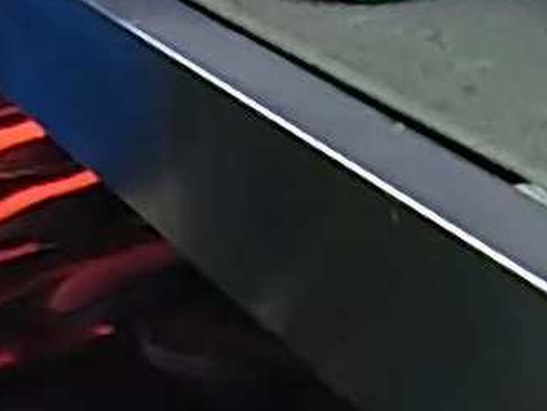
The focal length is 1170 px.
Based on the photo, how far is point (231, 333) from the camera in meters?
1.11

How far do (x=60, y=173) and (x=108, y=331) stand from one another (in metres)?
0.31

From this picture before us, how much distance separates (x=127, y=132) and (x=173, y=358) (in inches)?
15.99

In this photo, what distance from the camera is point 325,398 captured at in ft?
3.22

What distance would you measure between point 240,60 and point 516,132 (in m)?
0.14

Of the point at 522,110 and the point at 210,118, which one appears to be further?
the point at 210,118

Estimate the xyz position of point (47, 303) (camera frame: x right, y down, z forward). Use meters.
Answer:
(-0.225, 0.097, 1.247)

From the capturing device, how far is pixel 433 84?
1.652 ft

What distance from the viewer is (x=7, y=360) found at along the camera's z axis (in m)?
1.21

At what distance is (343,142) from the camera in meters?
0.43

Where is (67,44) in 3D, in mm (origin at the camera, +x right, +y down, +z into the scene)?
(-111, -88, 655)

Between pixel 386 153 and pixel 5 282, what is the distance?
0.93 m

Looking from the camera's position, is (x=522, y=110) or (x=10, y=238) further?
(x=10, y=238)

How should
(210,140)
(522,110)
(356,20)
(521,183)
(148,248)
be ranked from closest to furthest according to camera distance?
(521,183) → (522,110) → (356,20) → (210,140) → (148,248)

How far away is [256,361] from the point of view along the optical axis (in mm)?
1053

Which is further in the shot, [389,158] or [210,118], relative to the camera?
[210,118]

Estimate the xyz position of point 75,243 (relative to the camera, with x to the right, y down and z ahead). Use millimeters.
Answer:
(-213, 40, 1335)

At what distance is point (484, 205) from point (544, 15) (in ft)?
0.82

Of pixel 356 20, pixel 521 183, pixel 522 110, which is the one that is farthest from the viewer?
pixel 356 20

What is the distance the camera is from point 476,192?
0.41 metres

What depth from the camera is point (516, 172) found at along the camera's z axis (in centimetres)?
42.8

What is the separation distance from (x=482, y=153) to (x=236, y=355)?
643mm

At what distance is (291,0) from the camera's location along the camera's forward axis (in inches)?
24.55
